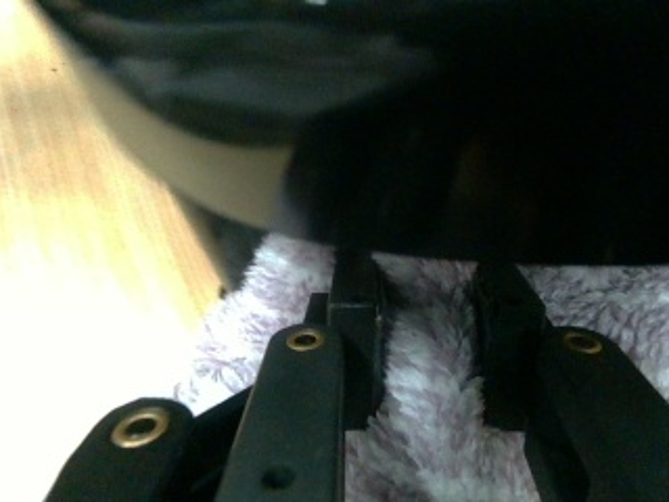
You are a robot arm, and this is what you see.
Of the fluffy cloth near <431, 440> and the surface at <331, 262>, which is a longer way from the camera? The surface at <331, 262>
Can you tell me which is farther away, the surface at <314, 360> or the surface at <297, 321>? The surface at <297, 321>
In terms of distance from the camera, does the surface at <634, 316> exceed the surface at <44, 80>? No
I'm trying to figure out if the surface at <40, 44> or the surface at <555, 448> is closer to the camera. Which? The surface at <555, 448>
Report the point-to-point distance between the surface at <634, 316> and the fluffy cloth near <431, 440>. 2 inches
